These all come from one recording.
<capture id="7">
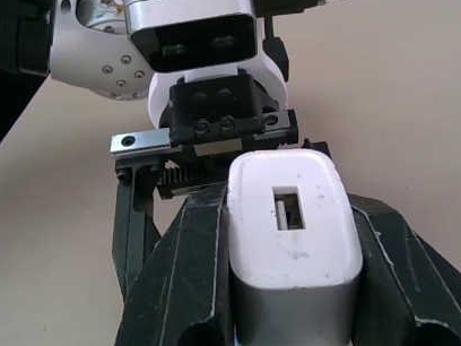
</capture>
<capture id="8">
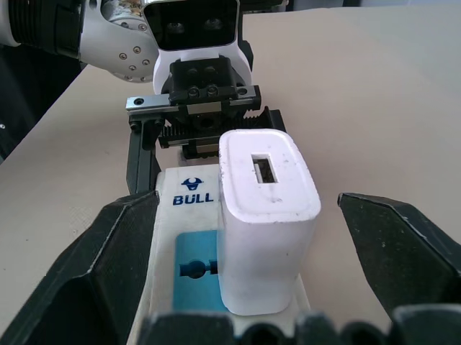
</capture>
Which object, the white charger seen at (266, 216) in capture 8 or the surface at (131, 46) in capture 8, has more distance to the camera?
The surface at (131, 46) in capture 8
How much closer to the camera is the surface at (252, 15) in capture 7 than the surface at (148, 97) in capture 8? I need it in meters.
0.027m
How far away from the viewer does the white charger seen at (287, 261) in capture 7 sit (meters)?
0.072m
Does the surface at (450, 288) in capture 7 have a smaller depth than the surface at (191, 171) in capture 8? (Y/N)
Y
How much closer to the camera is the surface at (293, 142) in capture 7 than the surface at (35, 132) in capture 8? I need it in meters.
0.082m
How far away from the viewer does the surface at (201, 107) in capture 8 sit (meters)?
0.160m
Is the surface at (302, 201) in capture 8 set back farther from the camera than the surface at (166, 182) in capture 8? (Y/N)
N
